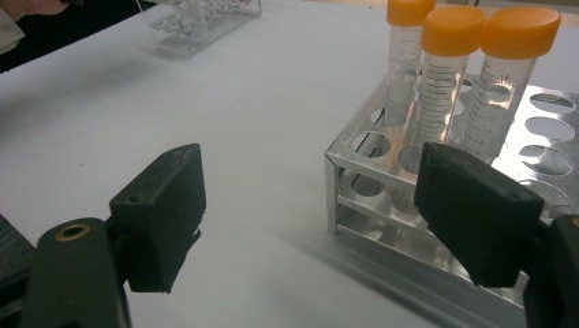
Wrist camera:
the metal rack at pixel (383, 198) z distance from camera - 16.0 cm
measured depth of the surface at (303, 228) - 20.3 cm
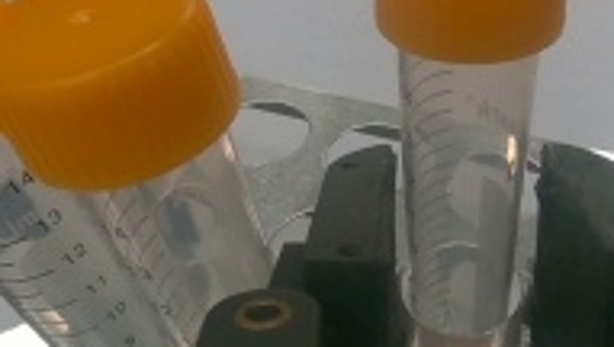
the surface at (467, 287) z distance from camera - 8.8 cm
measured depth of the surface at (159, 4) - 6.5 cm
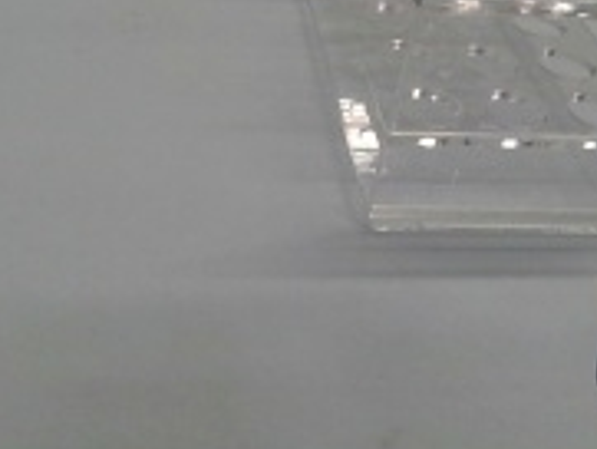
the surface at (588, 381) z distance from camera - 18.2 cm
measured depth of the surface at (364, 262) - 20.2 cm
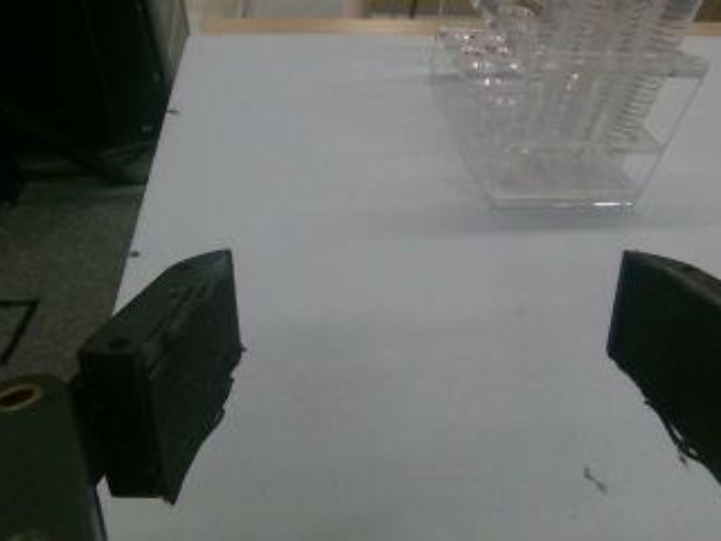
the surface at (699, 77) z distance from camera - 20.1 cm
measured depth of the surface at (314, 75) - 34.0 cm
